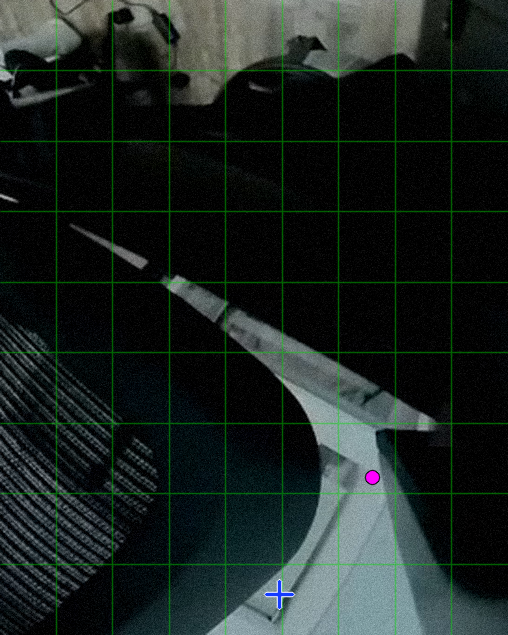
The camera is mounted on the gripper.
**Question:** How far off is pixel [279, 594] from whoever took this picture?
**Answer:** 115 cm

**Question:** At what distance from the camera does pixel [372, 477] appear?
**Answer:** 136 cm

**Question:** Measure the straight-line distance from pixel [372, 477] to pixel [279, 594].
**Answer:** 88 cm

